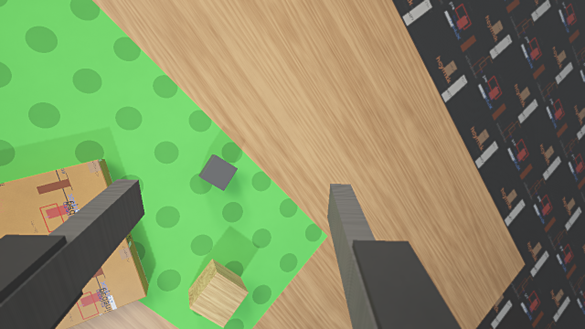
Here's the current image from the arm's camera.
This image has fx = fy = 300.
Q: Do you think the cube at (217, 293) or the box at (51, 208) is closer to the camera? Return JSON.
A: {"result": "box"}
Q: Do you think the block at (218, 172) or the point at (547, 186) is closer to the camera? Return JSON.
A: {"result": "block at (218, 172)"}
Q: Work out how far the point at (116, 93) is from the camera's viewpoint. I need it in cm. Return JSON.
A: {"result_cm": 32.0}
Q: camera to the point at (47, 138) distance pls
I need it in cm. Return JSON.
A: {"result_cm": 30.0}
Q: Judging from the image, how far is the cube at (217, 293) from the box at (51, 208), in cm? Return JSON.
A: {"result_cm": 18.1}
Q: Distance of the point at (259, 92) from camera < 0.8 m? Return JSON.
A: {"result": true}
